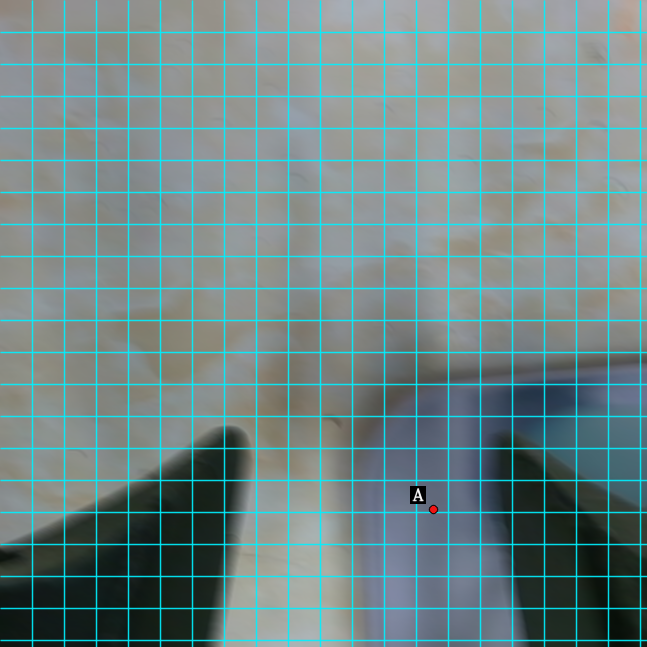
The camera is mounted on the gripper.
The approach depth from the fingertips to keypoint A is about 2.2cm.
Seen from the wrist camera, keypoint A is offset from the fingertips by 2.4cm right.
